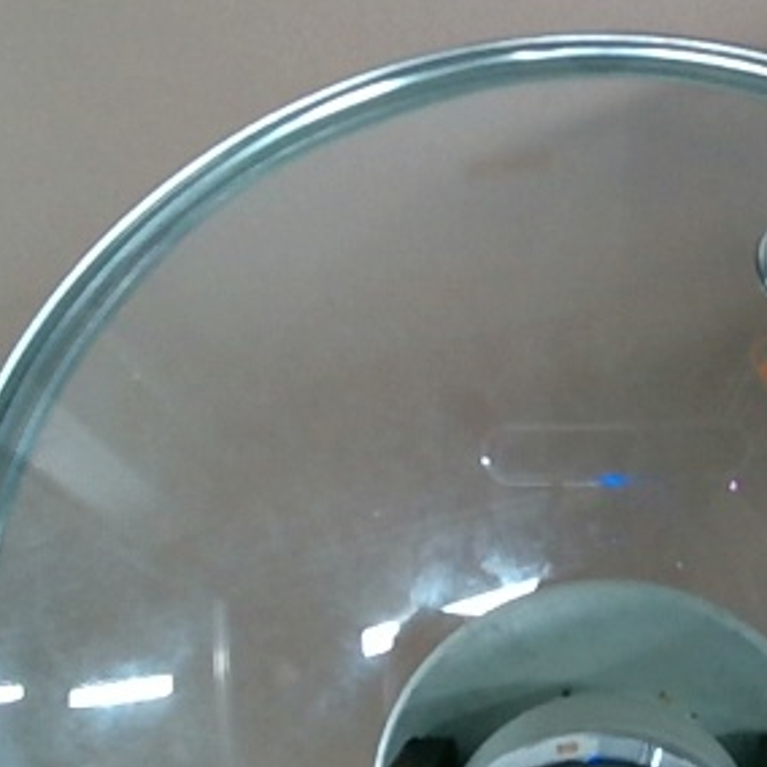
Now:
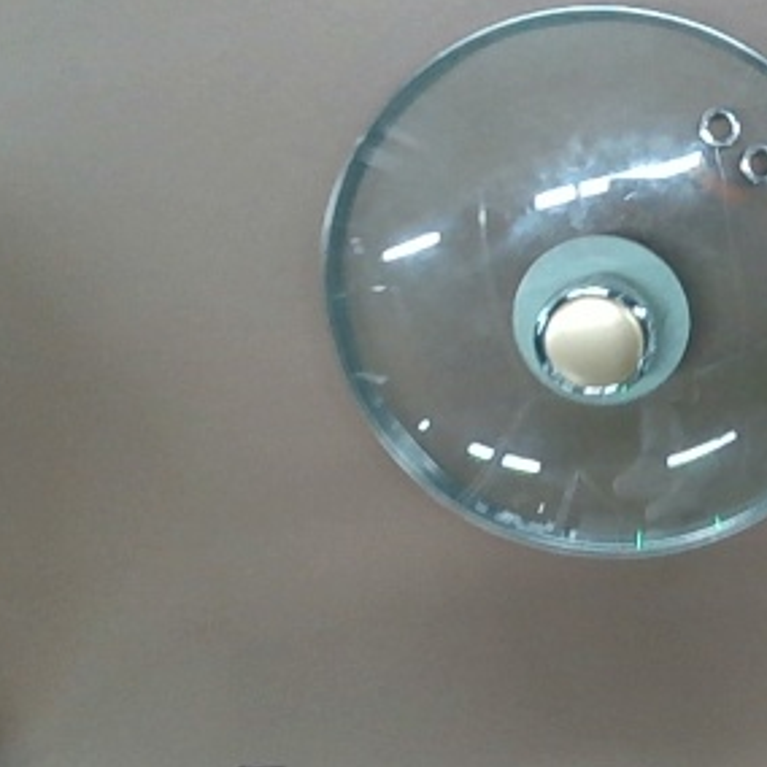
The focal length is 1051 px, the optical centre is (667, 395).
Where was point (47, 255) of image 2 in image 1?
out of view
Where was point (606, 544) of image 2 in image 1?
hidden
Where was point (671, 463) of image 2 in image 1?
hidden
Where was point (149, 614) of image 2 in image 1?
out of view
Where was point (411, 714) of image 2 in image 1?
out of view
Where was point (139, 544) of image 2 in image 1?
out of view
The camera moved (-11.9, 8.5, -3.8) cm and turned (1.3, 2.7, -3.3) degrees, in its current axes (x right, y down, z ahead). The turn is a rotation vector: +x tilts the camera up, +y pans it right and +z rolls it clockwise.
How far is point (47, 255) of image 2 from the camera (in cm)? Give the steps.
In image 1: out of view, so can't triangulate
Depth ~ 44.9 cm
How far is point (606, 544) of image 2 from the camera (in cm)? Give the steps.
In image 1: hidden, so can't triangulate
Depth ~ 48.7 cm
